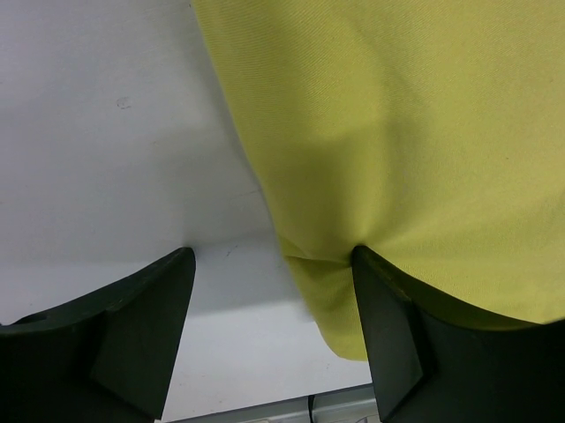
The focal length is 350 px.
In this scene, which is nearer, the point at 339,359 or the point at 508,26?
the point at 508,26

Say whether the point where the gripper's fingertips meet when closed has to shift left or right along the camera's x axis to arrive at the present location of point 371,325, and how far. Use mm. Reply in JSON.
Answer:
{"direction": "right", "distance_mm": 35}

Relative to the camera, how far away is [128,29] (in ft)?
0.31

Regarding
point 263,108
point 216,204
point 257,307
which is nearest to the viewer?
point 263,108

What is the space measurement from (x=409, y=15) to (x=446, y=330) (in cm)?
8.3

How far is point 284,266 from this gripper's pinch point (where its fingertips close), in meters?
0.01

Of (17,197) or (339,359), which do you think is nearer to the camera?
(17,197)

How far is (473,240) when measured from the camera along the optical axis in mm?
146

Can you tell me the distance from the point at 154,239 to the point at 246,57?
8.3 cm

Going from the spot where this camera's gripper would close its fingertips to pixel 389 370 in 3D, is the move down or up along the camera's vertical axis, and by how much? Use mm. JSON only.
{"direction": "down", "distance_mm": 28}

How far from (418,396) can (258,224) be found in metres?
0.08

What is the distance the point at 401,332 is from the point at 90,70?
114 mm

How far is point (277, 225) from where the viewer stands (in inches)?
5.40

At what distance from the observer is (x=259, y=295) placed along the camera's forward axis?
0.17 m

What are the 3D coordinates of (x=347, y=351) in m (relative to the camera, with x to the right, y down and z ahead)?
(0.035, 0.075, 0.190)

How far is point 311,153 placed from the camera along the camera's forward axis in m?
0.12

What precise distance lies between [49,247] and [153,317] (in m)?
0.07

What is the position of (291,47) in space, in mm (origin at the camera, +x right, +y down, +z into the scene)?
(2, -47, 96)

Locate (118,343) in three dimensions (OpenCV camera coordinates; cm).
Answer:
(-4.1, 3.1, 8.5)

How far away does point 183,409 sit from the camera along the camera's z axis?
0.807ft

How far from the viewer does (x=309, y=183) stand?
124 millimetres

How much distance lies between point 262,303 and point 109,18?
0.432 feet

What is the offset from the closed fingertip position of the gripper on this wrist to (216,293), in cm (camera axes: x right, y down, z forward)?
(-2.7, 2.1, 1.7)

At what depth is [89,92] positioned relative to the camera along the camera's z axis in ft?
0.34

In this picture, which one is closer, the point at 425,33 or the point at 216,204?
the point at 425,33

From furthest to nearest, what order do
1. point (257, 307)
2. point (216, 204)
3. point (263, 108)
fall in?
point (257, 307) → point (216, 204) → point (263, 108)

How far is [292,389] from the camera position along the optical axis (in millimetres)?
236
